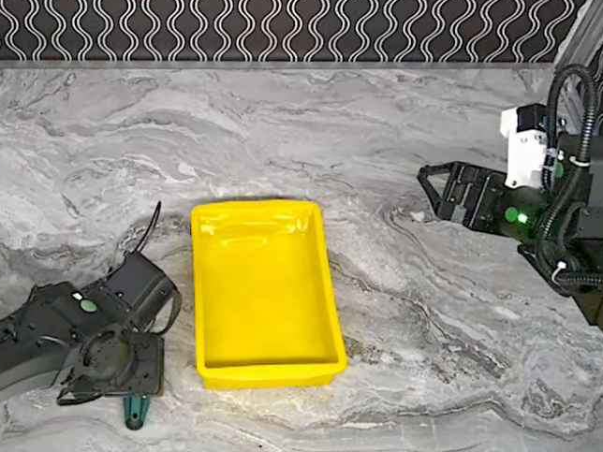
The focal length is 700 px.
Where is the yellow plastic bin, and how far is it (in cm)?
(265, 298), 93.5 cm
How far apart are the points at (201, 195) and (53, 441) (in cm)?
40.0
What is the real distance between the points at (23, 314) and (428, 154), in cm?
75.1
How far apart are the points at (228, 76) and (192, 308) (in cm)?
47.7
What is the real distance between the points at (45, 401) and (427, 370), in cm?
48.5
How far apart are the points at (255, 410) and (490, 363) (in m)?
0.312
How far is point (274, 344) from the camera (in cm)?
90.6
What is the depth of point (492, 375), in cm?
88.8
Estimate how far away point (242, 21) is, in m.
1.205
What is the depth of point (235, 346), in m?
0.914
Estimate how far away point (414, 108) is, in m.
1.179
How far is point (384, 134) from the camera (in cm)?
114.0
